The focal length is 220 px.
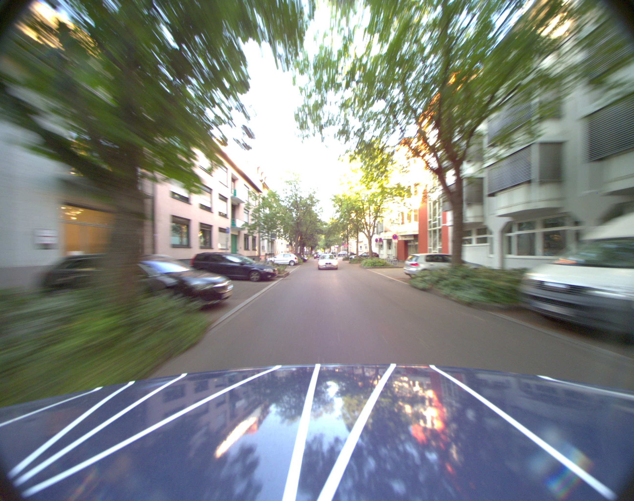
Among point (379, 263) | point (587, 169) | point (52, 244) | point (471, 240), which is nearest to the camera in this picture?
point (52, 244)

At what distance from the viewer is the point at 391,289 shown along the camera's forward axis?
10.2 meters

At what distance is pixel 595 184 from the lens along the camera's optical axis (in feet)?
28.8

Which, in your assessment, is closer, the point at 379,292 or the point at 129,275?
the point at 129,275

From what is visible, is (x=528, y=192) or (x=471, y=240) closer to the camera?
(x=528, y=192)

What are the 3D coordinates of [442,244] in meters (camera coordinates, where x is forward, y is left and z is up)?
(20.21, -11.27, 0.81)

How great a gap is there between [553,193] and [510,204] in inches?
61.6

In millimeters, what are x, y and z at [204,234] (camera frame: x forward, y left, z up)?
(19074, 9766, 1562)

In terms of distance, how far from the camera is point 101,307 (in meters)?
2.87

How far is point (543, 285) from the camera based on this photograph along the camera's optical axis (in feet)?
14.7

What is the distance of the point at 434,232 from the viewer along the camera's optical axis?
24783 millimetres

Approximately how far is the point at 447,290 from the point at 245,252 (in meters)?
22.8

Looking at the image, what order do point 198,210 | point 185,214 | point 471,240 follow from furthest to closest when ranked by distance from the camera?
point 471,240 → point 198,210 → point 185,214

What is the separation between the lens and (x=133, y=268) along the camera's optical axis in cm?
321

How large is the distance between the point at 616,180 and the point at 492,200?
6.86m

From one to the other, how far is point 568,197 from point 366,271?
41.3 ft

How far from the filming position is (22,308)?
13.9 ft

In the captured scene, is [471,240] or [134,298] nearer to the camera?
[134,298]

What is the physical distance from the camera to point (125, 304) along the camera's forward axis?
3206 millimetres

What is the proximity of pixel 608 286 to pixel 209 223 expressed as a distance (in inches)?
785

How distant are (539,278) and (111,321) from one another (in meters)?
7.77

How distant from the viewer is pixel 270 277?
1192 cm

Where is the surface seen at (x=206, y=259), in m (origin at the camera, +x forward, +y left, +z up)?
(12.26, 6.15, -0.37)
